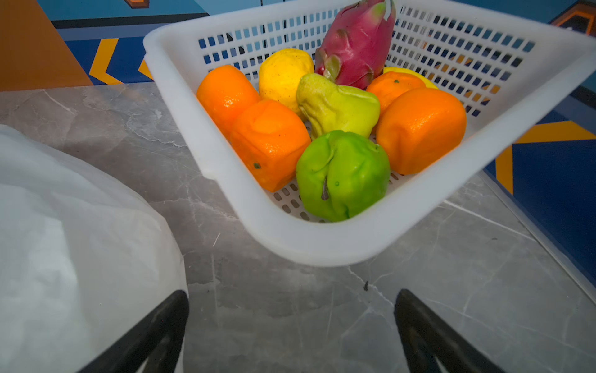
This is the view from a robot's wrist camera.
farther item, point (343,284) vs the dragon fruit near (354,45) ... the dragon fruit near (354,45)
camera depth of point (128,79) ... 15 inches
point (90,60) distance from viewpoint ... 14 inches
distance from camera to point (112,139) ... 10 inches
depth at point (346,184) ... 5 inches
